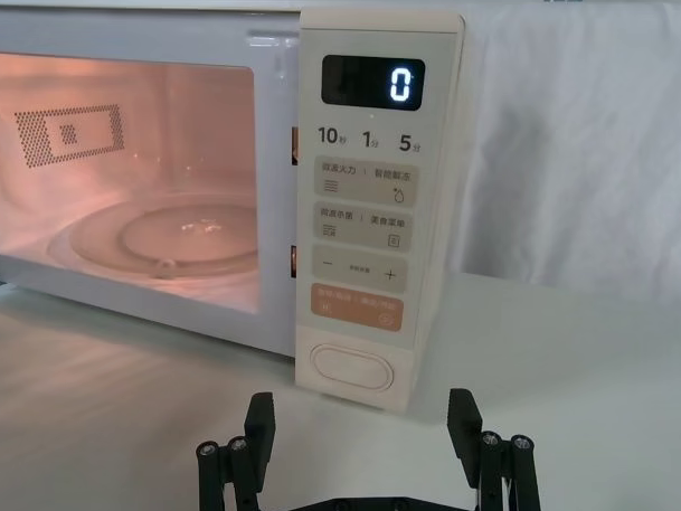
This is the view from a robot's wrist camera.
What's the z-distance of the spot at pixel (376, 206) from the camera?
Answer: 244 mm
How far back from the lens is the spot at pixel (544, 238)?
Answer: 571 mm
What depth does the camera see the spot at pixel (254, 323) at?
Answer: 335 mm
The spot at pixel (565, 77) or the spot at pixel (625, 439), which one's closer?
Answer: the spot at pixel (625, 439)
